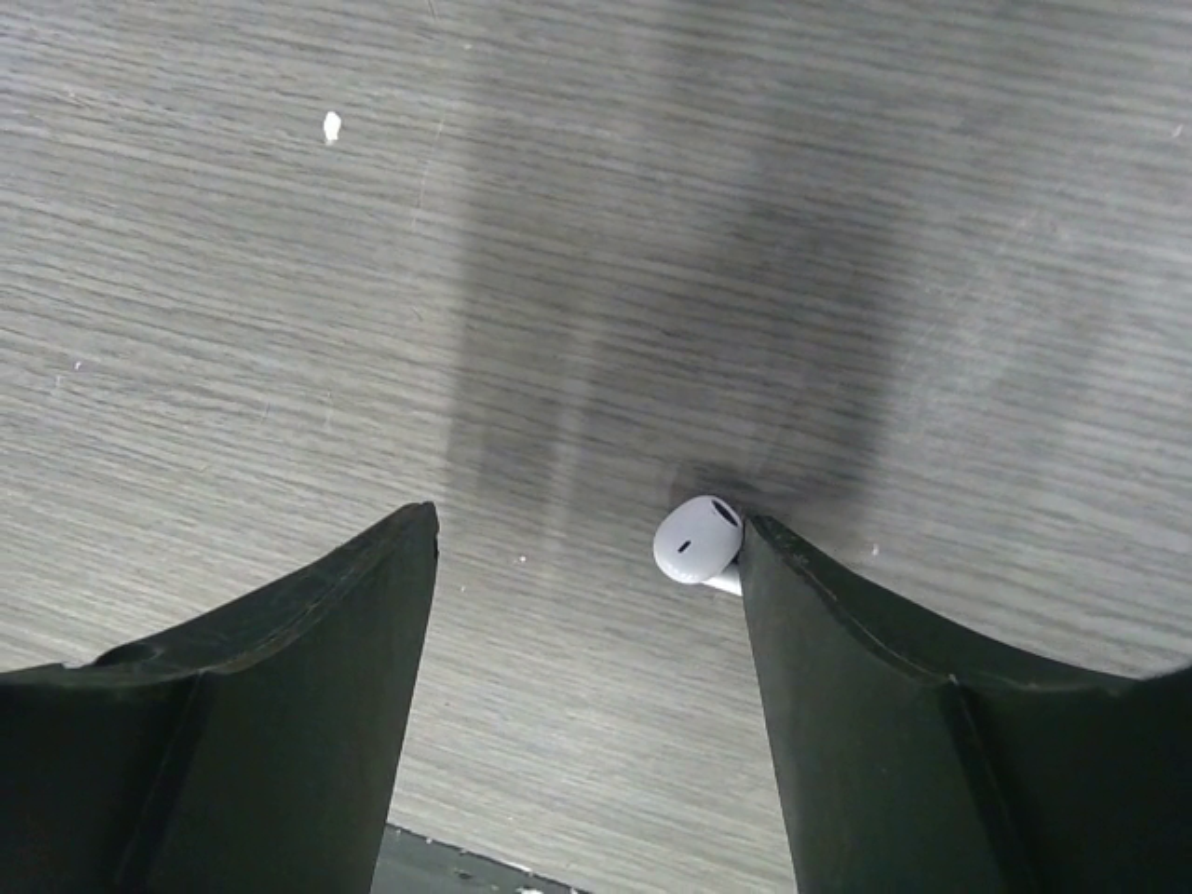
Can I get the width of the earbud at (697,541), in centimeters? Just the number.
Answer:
1.7
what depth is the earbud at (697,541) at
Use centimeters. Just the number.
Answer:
14.1
